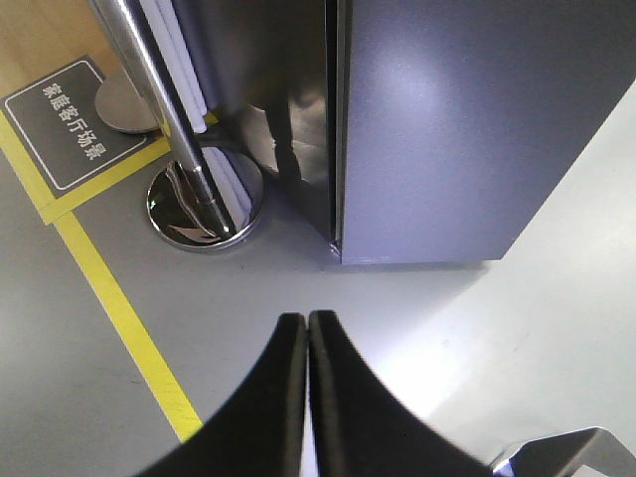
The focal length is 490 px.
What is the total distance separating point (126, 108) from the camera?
1.425 metres

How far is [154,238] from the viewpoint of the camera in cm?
126.3

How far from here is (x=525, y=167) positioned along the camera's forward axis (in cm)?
78.6

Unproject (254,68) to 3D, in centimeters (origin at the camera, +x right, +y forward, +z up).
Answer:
(-9.9, 89.3, 26.9)

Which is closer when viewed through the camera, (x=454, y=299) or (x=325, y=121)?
(x=325, y=121)

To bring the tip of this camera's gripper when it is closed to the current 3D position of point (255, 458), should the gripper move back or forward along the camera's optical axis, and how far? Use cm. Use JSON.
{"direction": "back", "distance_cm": 5.8}

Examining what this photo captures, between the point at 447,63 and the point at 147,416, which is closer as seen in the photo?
the point at 447,63

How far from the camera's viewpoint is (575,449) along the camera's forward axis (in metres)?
0.813

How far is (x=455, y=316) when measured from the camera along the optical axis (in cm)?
110.2

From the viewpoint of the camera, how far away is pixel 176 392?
3.566 ft

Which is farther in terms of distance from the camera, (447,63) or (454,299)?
(454,299)

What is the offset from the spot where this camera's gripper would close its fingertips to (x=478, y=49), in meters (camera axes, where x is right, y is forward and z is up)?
(0.198, 0.463, 0.227)

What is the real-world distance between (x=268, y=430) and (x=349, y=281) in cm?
110.6

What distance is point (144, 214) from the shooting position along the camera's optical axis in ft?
4.260

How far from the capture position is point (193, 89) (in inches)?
50.39

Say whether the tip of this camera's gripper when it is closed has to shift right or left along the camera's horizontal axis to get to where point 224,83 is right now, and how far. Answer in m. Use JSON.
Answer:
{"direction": "left", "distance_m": 0.193}

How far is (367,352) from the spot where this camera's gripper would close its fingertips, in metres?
1.005

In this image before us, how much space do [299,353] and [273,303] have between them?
1.083m

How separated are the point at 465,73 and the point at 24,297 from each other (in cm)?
113.6

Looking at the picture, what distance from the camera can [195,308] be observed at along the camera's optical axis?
117.2 centimetres

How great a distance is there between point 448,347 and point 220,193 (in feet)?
2.137

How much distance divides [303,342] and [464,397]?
3.431 ft

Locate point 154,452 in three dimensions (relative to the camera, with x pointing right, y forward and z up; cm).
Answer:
(-32.3, 103.4, -49.1)

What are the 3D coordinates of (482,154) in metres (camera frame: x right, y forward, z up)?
(0.267, 0.766, 0.096)

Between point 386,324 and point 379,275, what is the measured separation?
11.6 centimetres
